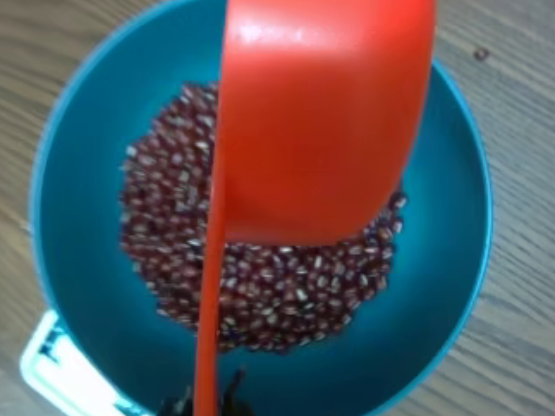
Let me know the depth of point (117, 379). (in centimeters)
20.4
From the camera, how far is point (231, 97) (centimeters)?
8.7
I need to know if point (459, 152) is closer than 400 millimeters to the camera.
Yes.
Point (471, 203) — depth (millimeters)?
201
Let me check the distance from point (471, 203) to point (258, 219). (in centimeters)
12.3
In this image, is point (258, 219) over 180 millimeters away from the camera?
No.
